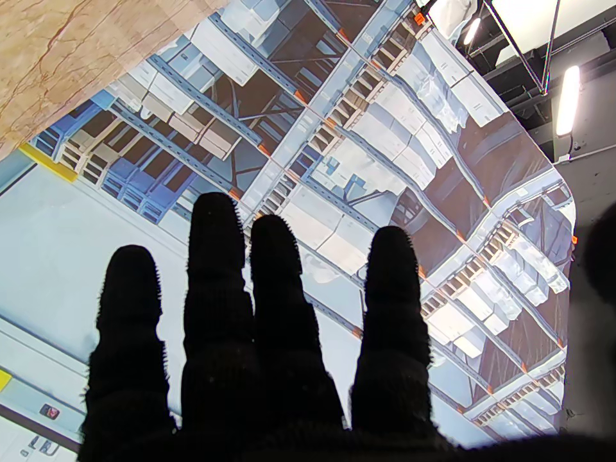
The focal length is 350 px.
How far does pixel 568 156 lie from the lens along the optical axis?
11.873 ft

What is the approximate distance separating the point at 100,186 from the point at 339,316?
38.9 cm

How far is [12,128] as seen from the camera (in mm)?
333

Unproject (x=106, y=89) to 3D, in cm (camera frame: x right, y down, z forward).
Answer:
(-27.2, -19.1, 45.3)

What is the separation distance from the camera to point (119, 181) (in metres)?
0.431

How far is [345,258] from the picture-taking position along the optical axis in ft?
1.931

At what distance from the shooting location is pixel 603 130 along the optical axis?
3567 mm

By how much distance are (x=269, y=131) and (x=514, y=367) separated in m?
0.716

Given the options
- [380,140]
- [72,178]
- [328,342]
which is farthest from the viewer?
[380,140]

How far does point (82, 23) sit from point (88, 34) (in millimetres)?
23

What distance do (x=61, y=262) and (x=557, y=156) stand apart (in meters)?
4.392

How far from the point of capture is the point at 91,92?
421mm

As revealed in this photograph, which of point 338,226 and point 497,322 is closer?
point 338,226

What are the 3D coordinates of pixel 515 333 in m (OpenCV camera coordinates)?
(0.464, 0.232, 0.815)

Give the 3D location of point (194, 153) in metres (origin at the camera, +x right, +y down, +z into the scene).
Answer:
(-0.164, -0.111, 0.493)

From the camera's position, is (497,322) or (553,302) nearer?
(497,322)

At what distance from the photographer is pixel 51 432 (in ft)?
1.109

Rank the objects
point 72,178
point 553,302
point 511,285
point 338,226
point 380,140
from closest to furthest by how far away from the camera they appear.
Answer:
point 72,178 < point 338,226 < point 380,140 < point 511,285 < point 553,302

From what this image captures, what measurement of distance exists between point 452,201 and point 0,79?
79.0cm

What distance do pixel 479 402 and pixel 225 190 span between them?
0.618 meters

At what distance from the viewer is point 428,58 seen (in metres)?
0.889

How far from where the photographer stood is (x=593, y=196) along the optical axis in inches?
130.07

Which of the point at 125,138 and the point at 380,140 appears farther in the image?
the point at 380,140
